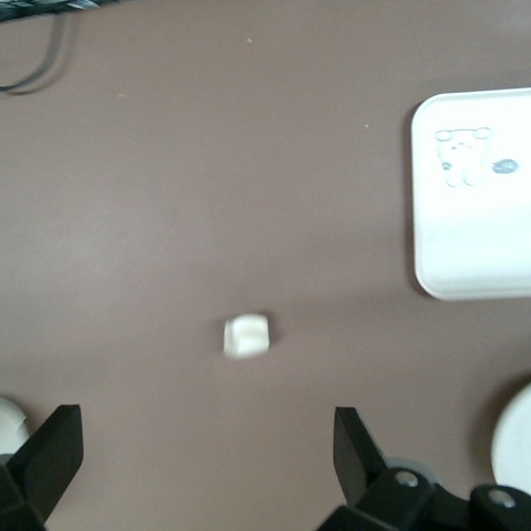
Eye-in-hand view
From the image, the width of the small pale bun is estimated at 52 millimetres.
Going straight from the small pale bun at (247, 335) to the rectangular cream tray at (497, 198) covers 316 millimetres.
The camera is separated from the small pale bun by 480 millimetres.
